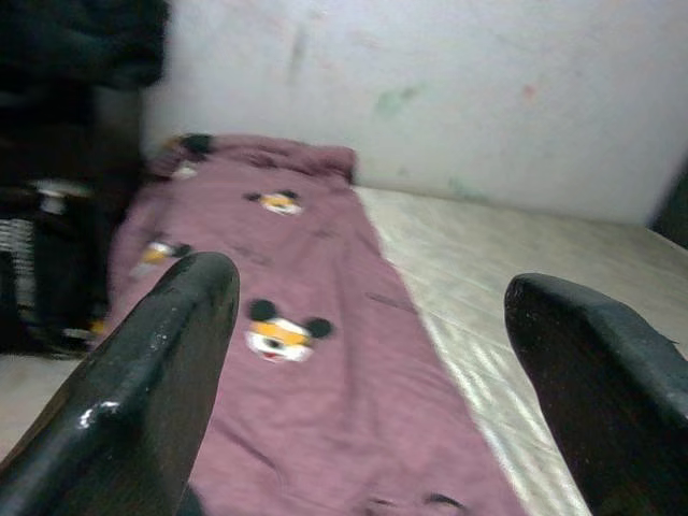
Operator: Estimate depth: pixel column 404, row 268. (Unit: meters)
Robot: 0.985 meters
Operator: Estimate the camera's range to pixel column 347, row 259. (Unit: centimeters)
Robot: 90.3 centimeters
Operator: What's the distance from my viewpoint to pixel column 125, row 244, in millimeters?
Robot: 1049 millimeters
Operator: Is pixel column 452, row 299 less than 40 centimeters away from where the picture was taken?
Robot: no
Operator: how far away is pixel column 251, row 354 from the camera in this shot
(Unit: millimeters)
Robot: 612 millimeters
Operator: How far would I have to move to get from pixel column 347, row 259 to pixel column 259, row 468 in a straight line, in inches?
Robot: 19.6 inches
